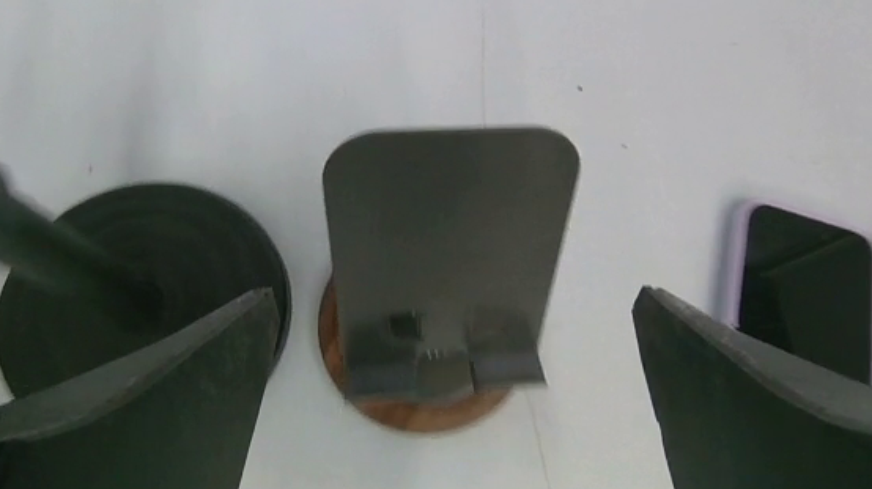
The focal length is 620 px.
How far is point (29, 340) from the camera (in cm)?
23.4
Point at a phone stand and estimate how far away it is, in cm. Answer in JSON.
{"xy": [449, 225], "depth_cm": 17.2}
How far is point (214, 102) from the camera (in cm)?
29.5
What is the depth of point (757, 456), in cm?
8.7
